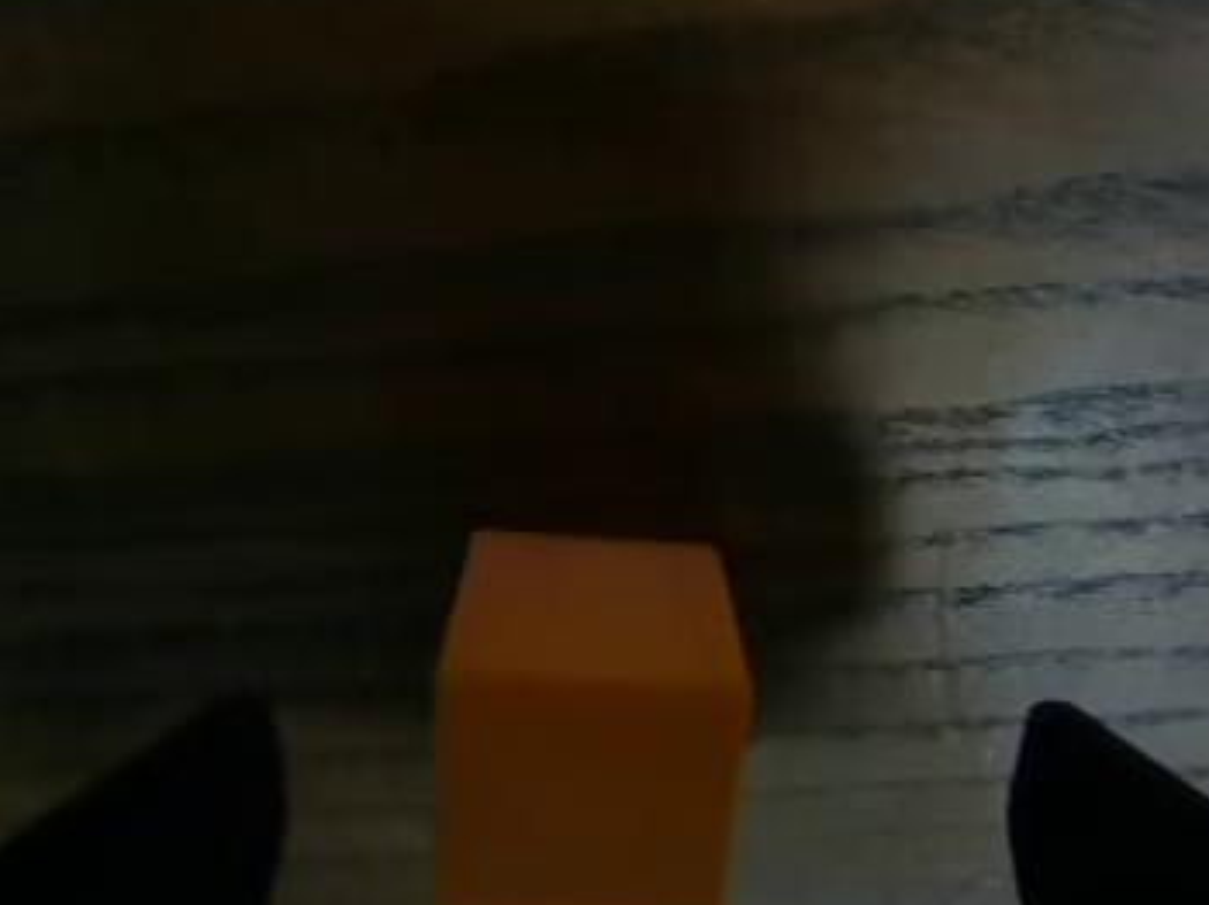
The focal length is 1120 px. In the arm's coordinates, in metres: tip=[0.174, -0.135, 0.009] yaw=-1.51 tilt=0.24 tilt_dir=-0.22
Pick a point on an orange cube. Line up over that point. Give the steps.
Orange cube: at (592, 734)
Going straight down, the gripper lands at: (637, 768)
Offset right in the image ~ -0.004 m
Offset up in the image ~ 0.008 m
Image right, in the arm's axes = (cos(yaw), sin(yaw)) = (cos(-1.51), sin(-1.51)) = (0.061, -0.998)
Image up, in the arm's axes = (-sin(yaw), cos(yaw)) = (0.998, 0.061)
Move = offset right * image right + offset up * image up = -0.004 * (0.061, -0.998) + 0.008 * (0.998, 0.061) = (0.008, 0.004) m
New position = tip + move = (0.174, -0.135) + (0.008, 0.004) = (0.182, -0.131) m
Length of the move = sqrt(0.008**2 + 0.004**2) = 0.009 m
Lined up to begin with (within 0.02 m)? 0.009 < 0.02, so yes
